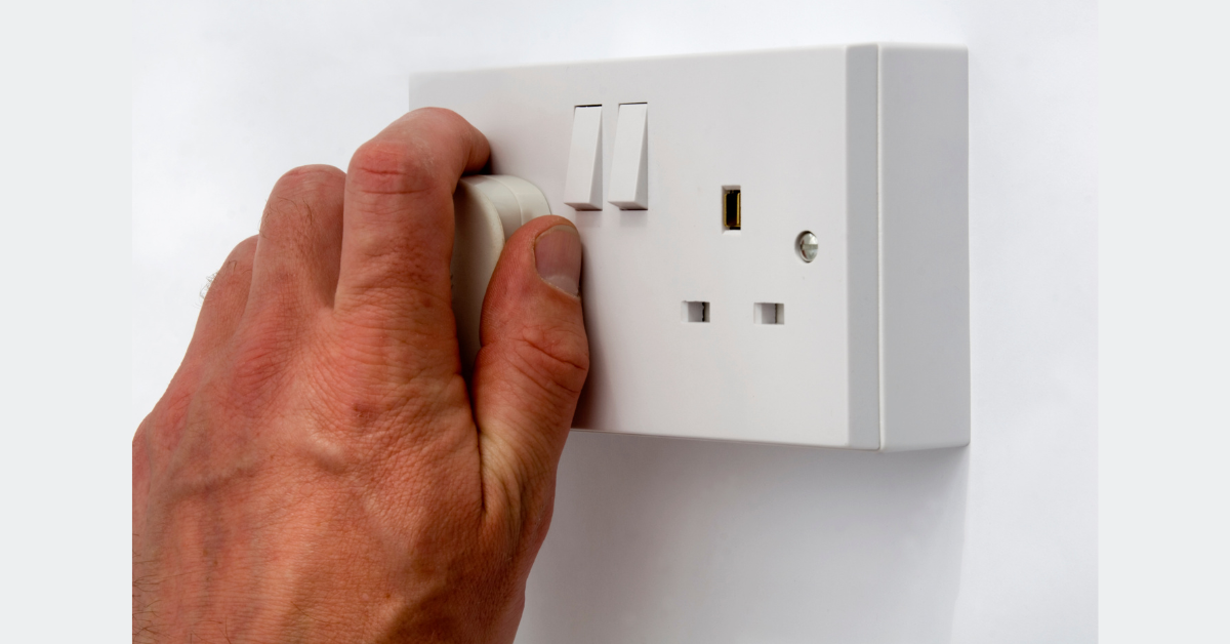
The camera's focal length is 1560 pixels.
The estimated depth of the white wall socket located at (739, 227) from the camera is 34.2 centimeters.
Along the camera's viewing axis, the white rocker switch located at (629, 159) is 34.9 centimeters out.
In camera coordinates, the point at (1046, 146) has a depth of 33.7 centimeters.
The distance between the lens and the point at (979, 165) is 34.4 centimeters.
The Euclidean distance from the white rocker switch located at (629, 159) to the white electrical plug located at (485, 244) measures 3.9 centimeters.
